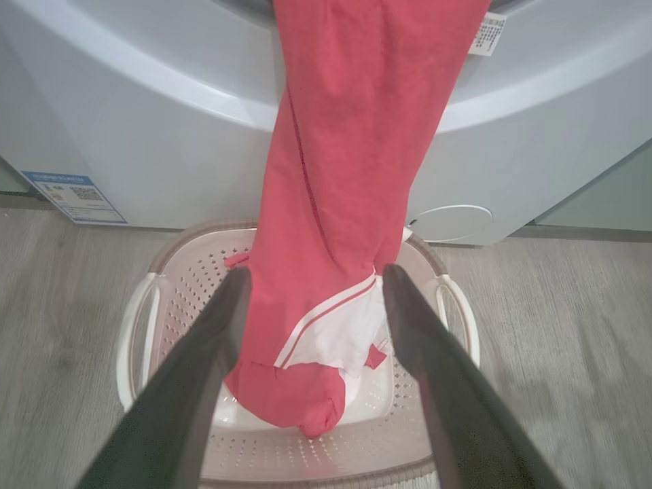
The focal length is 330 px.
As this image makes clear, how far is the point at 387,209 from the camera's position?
30.6 centimetres

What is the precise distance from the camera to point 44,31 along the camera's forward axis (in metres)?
0.21

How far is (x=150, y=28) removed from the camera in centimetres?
23.1

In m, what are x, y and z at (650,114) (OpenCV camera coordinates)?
(0.283, -0.114, 0.278)

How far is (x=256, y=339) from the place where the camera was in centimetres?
37.1

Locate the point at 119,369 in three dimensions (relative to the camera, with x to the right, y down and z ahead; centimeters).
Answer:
(-16.8, 10.1, 26.2)

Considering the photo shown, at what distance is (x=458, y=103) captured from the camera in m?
0.29

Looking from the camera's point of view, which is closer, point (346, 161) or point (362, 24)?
point (362, 24)

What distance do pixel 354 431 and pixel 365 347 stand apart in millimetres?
105

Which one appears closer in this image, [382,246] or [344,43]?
[344,43]

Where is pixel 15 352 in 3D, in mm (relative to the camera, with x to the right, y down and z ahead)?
(-402, 139, 409)

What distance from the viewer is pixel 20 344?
41.4 cm

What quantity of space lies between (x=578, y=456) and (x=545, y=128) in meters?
0.46

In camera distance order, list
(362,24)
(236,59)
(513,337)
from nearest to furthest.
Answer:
(362,24)
(236,59)
(513,337)

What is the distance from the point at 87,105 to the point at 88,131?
0.115 feet

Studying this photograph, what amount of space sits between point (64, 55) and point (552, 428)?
68.7cm

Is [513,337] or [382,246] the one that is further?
[513,337]

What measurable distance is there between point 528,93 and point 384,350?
0.33 metres

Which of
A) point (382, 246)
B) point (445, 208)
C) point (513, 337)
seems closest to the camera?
point (382, 246)

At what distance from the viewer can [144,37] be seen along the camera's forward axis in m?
0.23

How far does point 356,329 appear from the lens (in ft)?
1.24

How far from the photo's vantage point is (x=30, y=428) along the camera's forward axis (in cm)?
37.5

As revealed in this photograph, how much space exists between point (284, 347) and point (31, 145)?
1.046 ft
